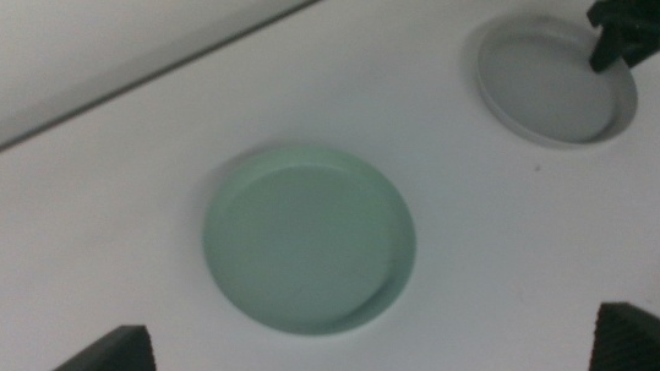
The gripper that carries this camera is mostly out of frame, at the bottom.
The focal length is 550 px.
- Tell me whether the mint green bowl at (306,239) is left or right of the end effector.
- From what I can see, left.
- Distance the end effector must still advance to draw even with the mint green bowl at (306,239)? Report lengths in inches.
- Close to 14.2 inches.
